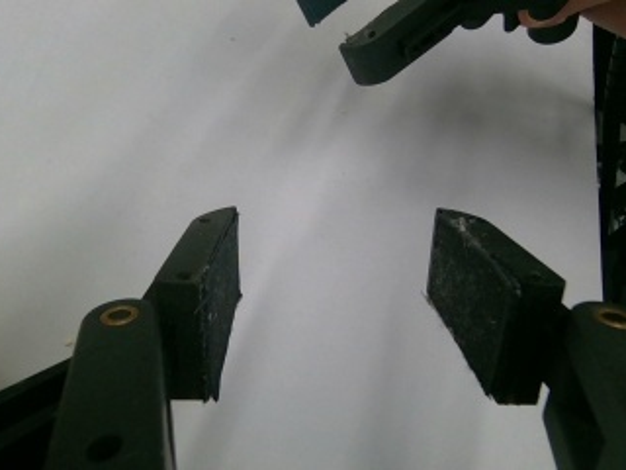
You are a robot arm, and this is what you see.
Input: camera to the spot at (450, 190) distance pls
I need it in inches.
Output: Estimated at 9.2 inches.
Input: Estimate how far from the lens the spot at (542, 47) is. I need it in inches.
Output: About 12.9 inches.
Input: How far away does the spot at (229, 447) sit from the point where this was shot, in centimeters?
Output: Roughly 14.6 centimeters.
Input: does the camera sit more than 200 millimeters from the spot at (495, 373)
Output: no
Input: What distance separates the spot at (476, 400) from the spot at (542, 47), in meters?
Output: ~0.278 meters
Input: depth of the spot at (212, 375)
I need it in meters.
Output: 0.080 meters, roughly.
